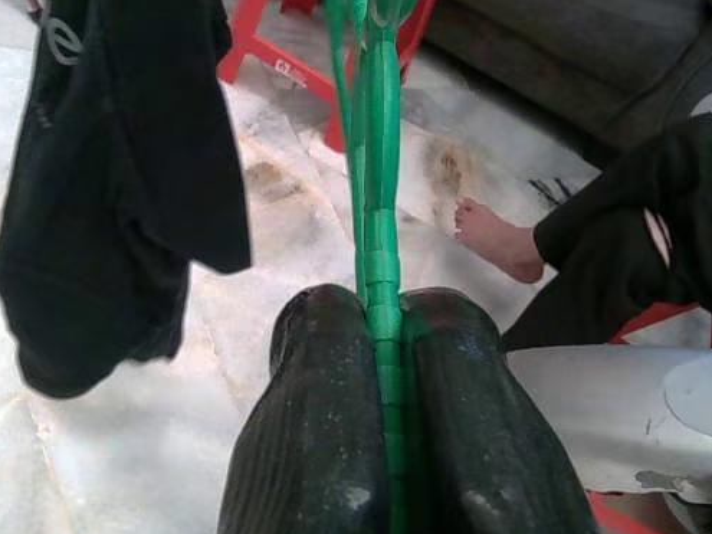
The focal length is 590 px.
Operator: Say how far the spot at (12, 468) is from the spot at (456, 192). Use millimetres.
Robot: Roughly 998 mm
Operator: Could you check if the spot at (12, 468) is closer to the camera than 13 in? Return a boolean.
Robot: False
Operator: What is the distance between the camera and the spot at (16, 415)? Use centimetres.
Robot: Roughly 75.8 cm
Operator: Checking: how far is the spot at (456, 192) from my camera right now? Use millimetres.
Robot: Roughly 1324 mm
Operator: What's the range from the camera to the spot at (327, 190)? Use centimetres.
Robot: Roughly 118.2 cm
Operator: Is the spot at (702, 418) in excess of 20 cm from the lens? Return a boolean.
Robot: True
